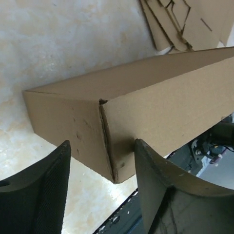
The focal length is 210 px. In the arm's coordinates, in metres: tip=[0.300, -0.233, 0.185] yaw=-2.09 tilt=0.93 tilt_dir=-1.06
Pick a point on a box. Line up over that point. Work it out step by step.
Box: at (167, 93)
Where the gripper would land: (103, 144)
Offset right in the image ≈ 0.051 m
Offset up in the image ≈ 0.036 m
Image right, in the arm's axes = (cos(yaw), sin(yaw)) = (cos(-2.09), sin(-2.09)) = (-0.496, -0.868)
Image up, in the arm's axes = (-sin(yaw), cos(yaw)) = (0.868, -0.496)
Move = offset right · image right + offset up · image up = 0.051 · (-0.496, -0.868) + 0.036 · (0.868, -0.496) = (0.006, -0.062) m
Goal = tip + move = (0.300, -0.233) + (0.006, -0.062) = (0.306, -0.295) m
Length of the move = √(0.006² + (-0.062)²) = 0.062 m
Lined up before the move (within 0.02 m)? 0.062 ≥ 0.02, so no
